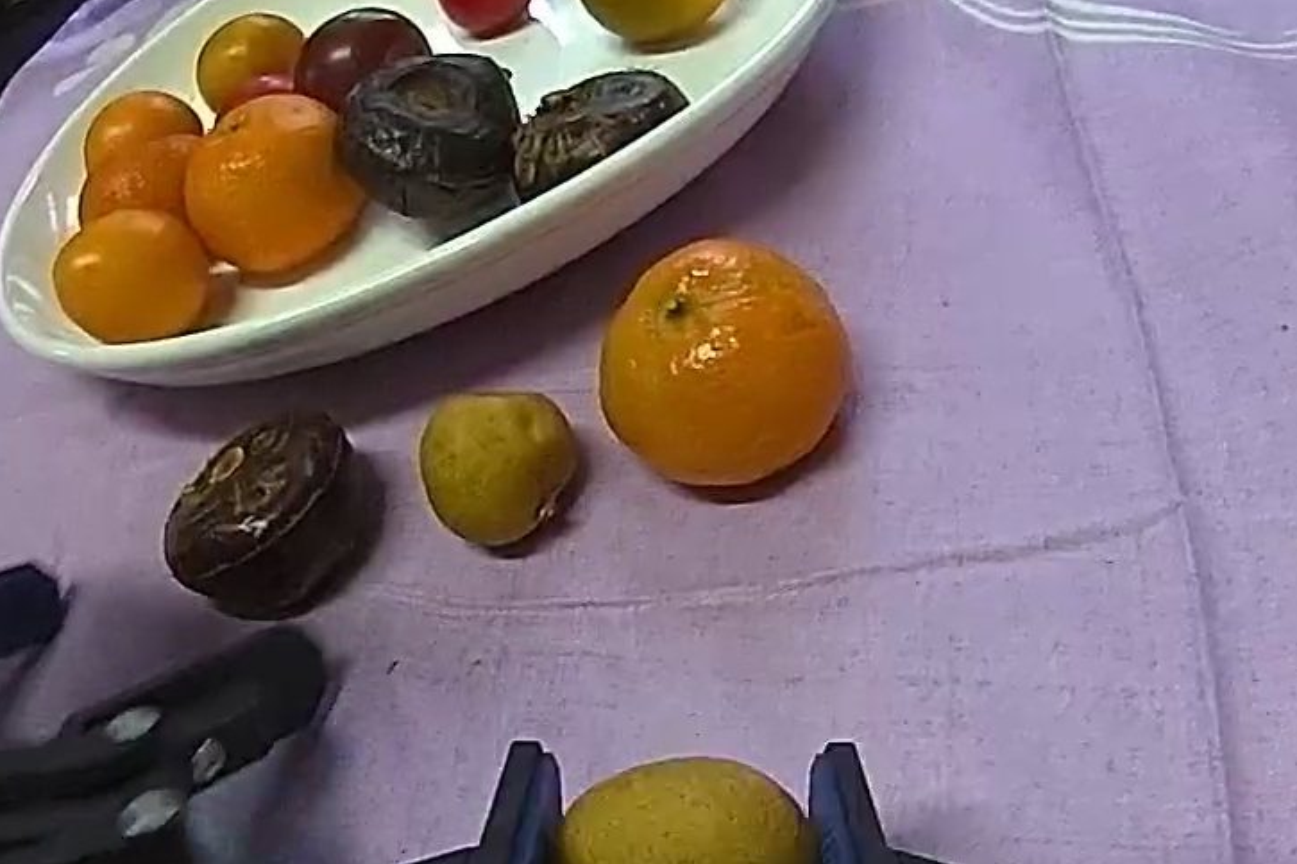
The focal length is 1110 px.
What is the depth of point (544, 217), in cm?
19.7
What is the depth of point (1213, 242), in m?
0.191
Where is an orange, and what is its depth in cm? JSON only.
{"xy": [720, 358], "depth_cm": 17.4}
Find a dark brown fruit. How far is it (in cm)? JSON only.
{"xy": [269, 512], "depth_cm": 18.6}
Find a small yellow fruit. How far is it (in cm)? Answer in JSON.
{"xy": [494, 467], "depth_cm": 18.3}
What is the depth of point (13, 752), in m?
0.122
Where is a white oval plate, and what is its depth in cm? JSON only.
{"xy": [771, 67], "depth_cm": 21.3}
